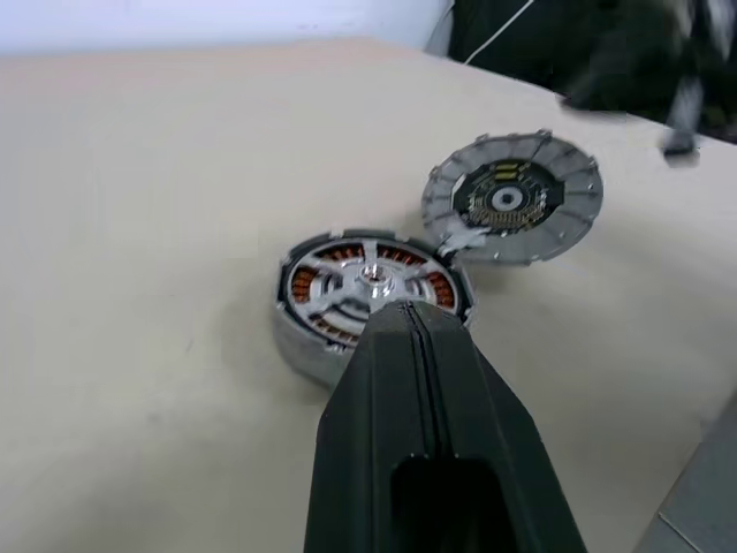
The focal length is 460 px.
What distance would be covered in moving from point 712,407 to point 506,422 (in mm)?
213

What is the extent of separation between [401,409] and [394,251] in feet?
0.55

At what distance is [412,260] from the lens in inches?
8.85

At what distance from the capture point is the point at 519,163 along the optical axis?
0.792 feet

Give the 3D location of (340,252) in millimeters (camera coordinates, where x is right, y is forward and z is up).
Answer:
(-13, 221, 11)

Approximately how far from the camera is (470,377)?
0.07 metres

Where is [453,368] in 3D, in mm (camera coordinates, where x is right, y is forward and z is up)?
(13, 68, -14)

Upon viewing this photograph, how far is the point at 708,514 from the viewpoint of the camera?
0.550ft

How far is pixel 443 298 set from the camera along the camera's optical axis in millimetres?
204

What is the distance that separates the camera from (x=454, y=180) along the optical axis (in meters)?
0.26

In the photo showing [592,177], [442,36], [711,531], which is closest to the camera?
[711,531]

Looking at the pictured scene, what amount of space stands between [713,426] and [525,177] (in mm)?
148

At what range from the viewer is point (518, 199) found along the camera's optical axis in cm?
23.7

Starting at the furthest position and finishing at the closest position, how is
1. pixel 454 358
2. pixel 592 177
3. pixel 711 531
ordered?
pixel 592 177 > pixel 711 531 > pixel 454 358

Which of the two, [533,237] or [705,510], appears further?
[533,237]

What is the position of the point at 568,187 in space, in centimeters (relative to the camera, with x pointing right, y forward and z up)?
(10.2, 22.6, 4.5)

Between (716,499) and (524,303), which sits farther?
(524,303)

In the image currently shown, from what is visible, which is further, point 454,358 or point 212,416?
point 212,416

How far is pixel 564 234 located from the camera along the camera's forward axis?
0.22 m

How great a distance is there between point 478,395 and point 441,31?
1.03 metres

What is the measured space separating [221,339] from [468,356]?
158mm

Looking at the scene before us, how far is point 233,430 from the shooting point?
0.17 meters

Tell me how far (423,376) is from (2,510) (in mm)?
155
